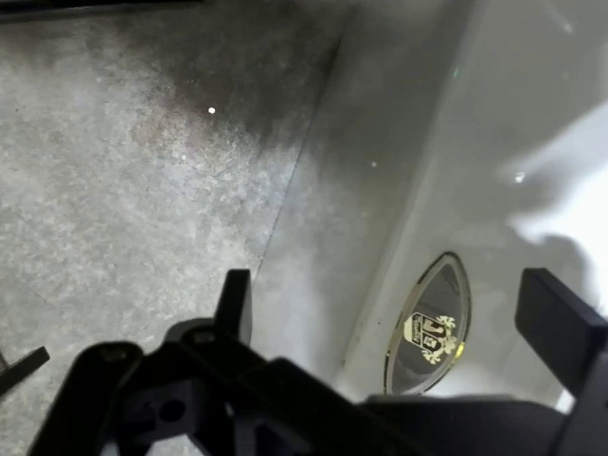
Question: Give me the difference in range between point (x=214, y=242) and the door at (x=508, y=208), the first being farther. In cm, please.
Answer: Roughly 91 centimetres.

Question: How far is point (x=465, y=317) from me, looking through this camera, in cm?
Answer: Roughly 28 centimetres.

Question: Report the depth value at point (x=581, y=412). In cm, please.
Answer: Roughly 8 centimetres.

